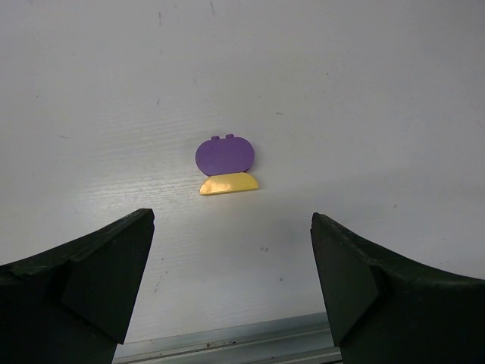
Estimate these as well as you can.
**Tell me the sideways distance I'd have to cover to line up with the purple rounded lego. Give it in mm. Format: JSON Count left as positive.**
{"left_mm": 19}

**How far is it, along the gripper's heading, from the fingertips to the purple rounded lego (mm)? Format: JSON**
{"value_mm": 144}

